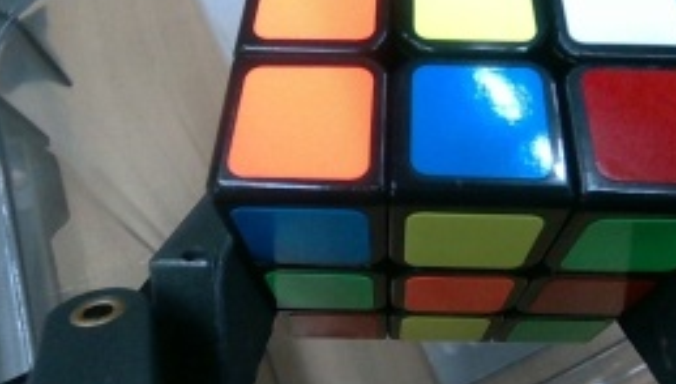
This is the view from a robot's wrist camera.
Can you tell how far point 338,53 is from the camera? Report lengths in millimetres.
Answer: 69
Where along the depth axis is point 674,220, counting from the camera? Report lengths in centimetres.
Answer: 6.0
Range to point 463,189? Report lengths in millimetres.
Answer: 60
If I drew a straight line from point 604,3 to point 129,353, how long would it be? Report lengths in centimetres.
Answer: 6.9
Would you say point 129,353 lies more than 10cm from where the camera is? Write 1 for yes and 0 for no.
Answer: 0
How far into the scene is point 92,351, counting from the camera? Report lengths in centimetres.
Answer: 6.4
